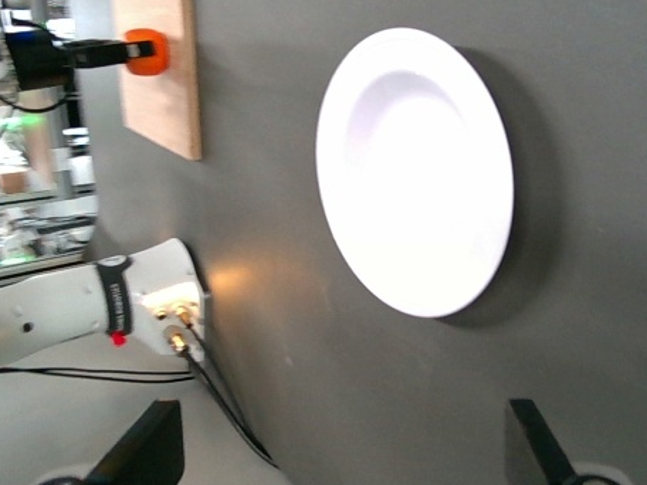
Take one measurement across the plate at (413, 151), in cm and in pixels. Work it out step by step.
True size ≈ 21.3 cm
Edge pixels: (415, 30), (415, 315)
Apparent size = 315 − 30 = 285 px
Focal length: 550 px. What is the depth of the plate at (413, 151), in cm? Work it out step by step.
Distance from the camera = focal length × true size / apparent size = 550 × 21.3 / 285 = 41.1 cm
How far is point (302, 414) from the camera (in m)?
0.702
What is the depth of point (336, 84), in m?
0.460
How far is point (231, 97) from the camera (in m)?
0.695
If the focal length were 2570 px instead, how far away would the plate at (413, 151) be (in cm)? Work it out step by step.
Distance from the camera = focal length × true size / apparent size = 2570 × 21.3 / 285 = 192.1 cm
